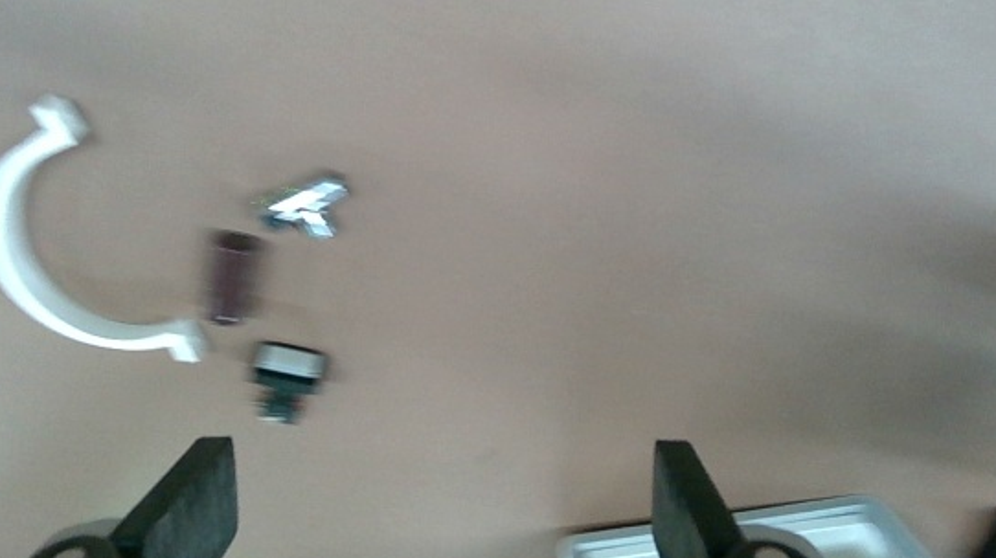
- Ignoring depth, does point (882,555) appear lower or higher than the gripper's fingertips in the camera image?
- Point (882,555) is lower in the camera image.
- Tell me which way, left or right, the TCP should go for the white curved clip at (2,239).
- The white curved clip at (2,239)? left.
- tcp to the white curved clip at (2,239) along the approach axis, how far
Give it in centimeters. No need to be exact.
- Around 31 centimeters forward.
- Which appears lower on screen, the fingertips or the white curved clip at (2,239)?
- In the photo, the fingertips appear lower than the white curved clip at (2,239).
